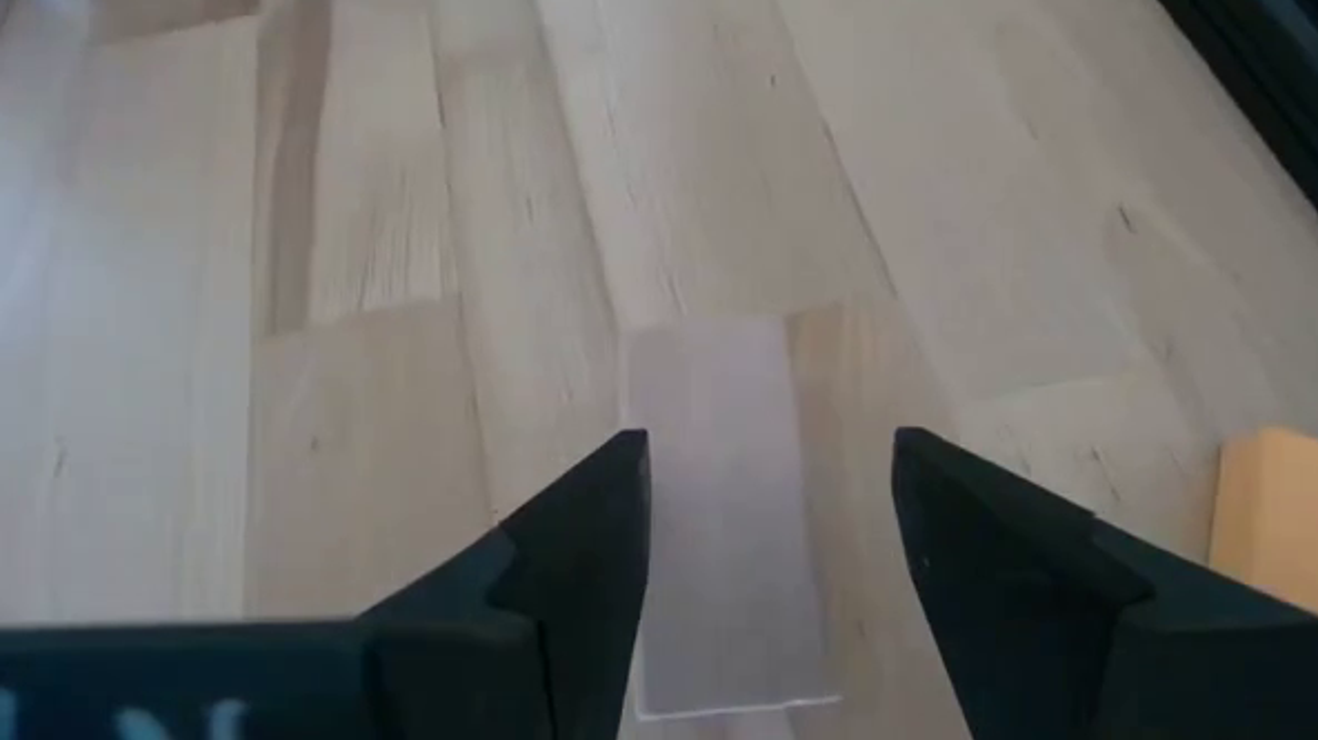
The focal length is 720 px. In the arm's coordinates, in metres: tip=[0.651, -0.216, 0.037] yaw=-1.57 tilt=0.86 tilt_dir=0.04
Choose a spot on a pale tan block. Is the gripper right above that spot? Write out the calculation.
Pale tan block: pixel (723, 510)
Going straight down, the gripper lands at: (774, 524)
Gap right in the picture: about -0.010 m
Gap up in the picture: about 0.003 m
Picture right, in the arm's axes = (cos(yaw), sin(yaw)) = (cos(-1.57), sin(-1.57)) = (0.001, -1.000)
Picture up, in the arm's axes = (-sin(yaw), cos(yaw)) = (1.000, 0.001)
Move = gap right * picture right + gap up * picture up = -0.010 * (0.001, -1.000) + 0.003 * (1.000, 0.001) = (0.003, 0.010) m
Target = tip + move = (0.651, -0.216) + (0.003, 0.010) = (0.654, -0.206) m
Distance to move = sqrt(0.003^2 + 0.010^2) = 0.010 m
Lined up (within 0.02 m)? 0.010 < 0.02, so yes
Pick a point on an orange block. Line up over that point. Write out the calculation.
Orange block: pixel (1312, 534)
Going straight down, the gripper lands at: (774, 524)
Gap right in the picture: about 0.090 m
Gap up in the picture: about -0.006 m
Picture right, in the arm's axes = (cos(yaw), sin(yaw)) = (cos(-1.57), sin(-1.57)) = (0.001, -1.000)
Picture up, in the arm's axes = (-sin(yaw), cos(yaw)) = (1.000, 0.001)
Move = gap right * picture right + gap up * picture up = 0.090 * (0.001, -1.000) + (-0.006) * (1.000, 0.001) = (-0.006, -0.090) m
Target = tip + move = (0.651, -0.216) + (-0.006, -0.090) = (0.645, -0.306) m
Distance to move = sqrt((-0.006)^2 + (-0.090)^2) = 0.090 m
Lined up before the move (within 0.02 m)? 0.090 >= 0.02, so no
